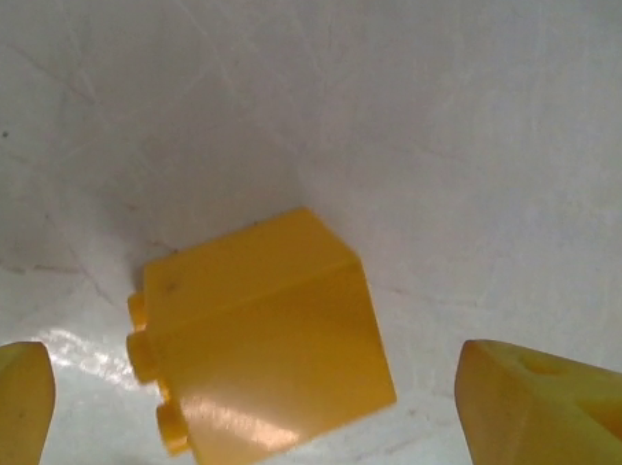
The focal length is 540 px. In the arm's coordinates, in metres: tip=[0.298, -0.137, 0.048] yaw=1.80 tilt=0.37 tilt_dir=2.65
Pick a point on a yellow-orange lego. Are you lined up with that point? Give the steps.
Yellow-orange lego: pixel (264, 347)
Going straight down, the gripper lands at: (253, 371)
Gap right in the image: about 0.001 m
Gap up in the image: about 0.005 m
Image right, in the arm's axes = (cos(yaw), sin(yaw)) = (cos(1.80), sin(1.80)) = (-0.227, 0.974)
Image up, in the arm's axes = (-sin(yaw), cos(yaw)) = (-0.974, -0.227)
Move = gap right * image right + gap up * image up = 0.001 * (-0.227, 0.974) + 0.005 * (-0.974, -0.227) = (-0.005, 0.000) m
New position = tip + move = (0.298, -0.137) + (-0.005, 0.000) = (0.293, -0.137) m
Length of the move = sqrt((-0.005)^2 + 0.000^2) = 0.005 m
Lined up (within 0.02 m)? 0.005 < 0.02, so yes
